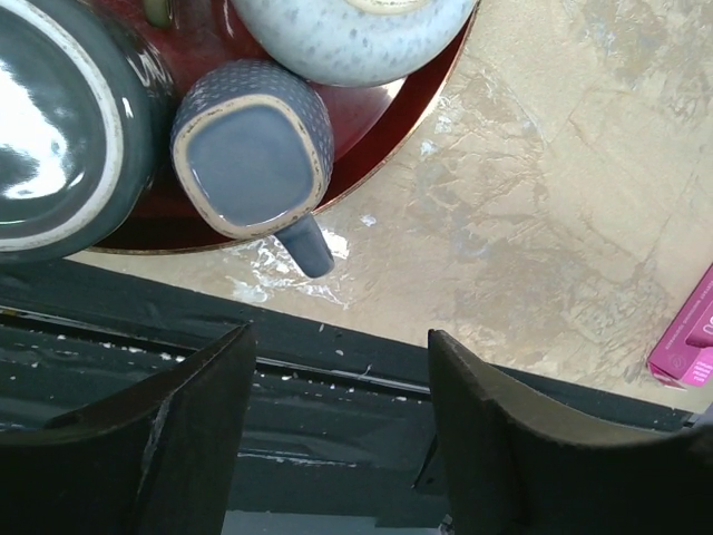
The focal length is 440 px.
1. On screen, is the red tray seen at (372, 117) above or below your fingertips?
Above
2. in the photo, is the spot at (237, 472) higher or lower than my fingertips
Lower
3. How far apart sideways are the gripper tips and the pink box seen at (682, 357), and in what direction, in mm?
289 millimetres to the right
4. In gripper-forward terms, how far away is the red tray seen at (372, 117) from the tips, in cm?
13.3 centimetres
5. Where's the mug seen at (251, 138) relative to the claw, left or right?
Left
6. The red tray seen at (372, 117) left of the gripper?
Nope
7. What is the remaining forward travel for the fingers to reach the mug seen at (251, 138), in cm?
3.7 centimetres
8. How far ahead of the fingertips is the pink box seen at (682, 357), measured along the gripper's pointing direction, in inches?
4.4 inches
